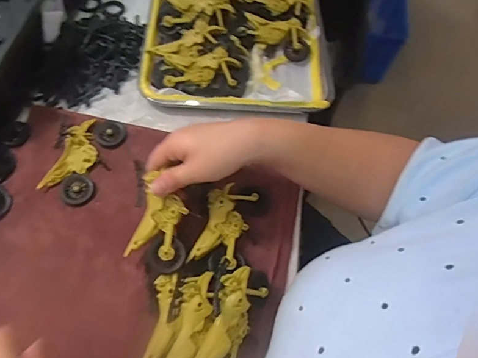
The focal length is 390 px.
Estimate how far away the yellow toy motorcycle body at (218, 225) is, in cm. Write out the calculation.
Opposite edges: (227, 184), (202, 257)
Physical size ≈ 8.4 cm
Apparent size = √((227 - 202)² + (257 - 184)²) = 77 px
Distance = focal length × physical size / apparent size = 390 × 8.4 / 77 = 42.5 cm
